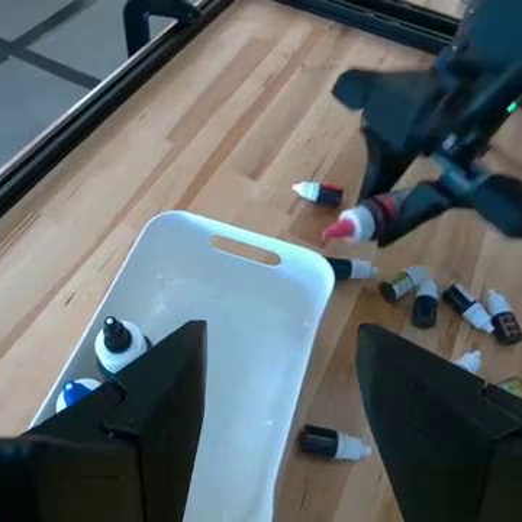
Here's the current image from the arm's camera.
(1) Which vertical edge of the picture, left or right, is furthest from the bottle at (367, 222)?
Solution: left
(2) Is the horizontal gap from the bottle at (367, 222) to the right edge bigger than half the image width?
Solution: no
